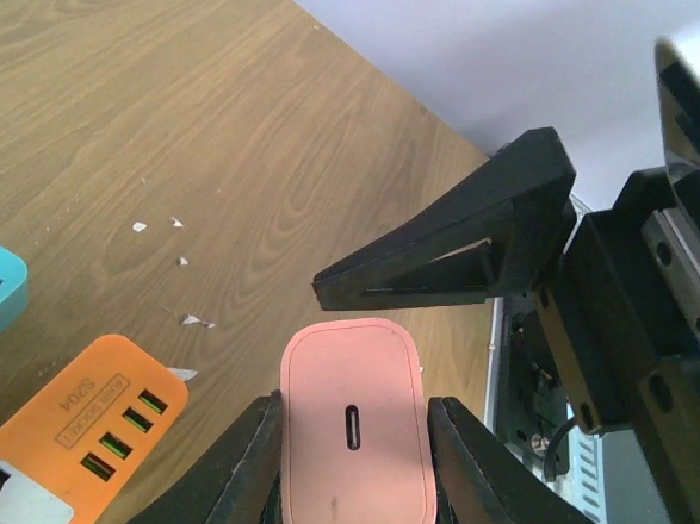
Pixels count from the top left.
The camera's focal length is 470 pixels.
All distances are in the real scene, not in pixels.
The segment joining the spot at pixel <615, 137> and the spot at pixel <82, 5> has a length of 570 mm.
In this photo, of the spot at pixel <532, 343> and the spot at pixel <510, 27>, the one closer to the camera is the spot at pixel <532, 343>.
The direct distance between the spot at pixel <604, 123> and the spot at pixel <532, 343> works out to 330 mm.
The segment joining the spot at pixel <419, 100> and the spot at pixel <510, 27> has a length of 133 mm.
Ranking the spot at pixel <82, 5> and the spot at pixel <604, 123> by depth, the farther comes out as the spot at pixel <604, 123>.
Of the spot at pixel <615, 137> and the spot at pixel <31, 41>, the one sitting further away is the spot at pixel <615, 137>.
The spot at pixel <419, 100> is at a depth of 588 mm.
